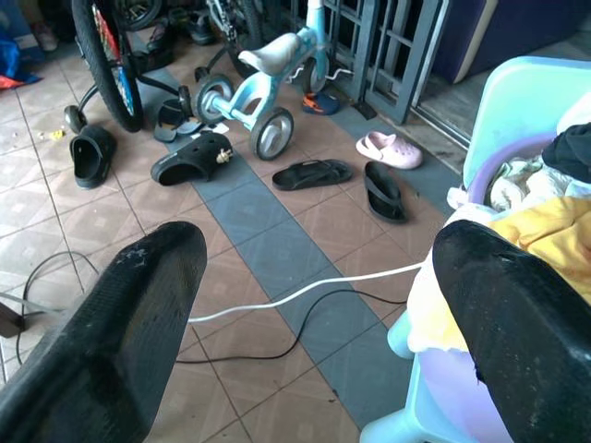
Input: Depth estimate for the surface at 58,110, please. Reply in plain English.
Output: It's roughly 1.37 meters from the lens.
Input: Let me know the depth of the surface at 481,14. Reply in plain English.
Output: Around 1.30 meters.
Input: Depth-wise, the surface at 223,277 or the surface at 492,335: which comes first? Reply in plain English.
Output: That would be the surface at 492,335.
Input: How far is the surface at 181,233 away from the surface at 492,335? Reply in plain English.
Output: That's roughly 0.07 meters.
